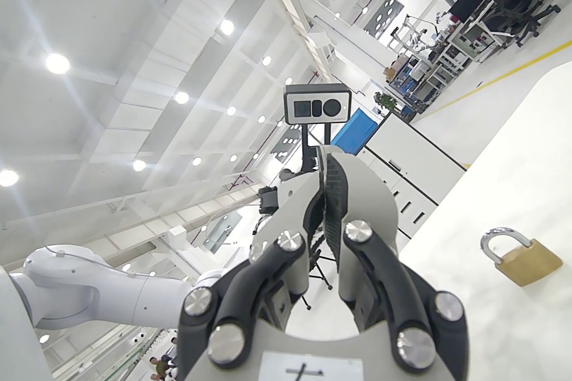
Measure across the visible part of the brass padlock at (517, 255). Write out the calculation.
Physical size ≈ 4.1 cm
Edge pixels: (504, 274), (531, 239)
Size in the image = √((531 - 504)² + (274 - 239)²) = 44 px
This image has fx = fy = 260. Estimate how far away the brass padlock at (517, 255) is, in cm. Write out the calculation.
Distance from the camera = focal length · physical size / size in the image = 260 · 4.1 / 44 = 24.2 cm
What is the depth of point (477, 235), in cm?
34.5
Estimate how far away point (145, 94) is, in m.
3.139
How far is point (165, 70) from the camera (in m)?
3.145
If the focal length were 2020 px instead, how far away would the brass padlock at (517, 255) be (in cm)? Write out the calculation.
Distance from the camera = focal length · physical size / size in the image = 2020 · 4.1 / 44 = 188.2 cm
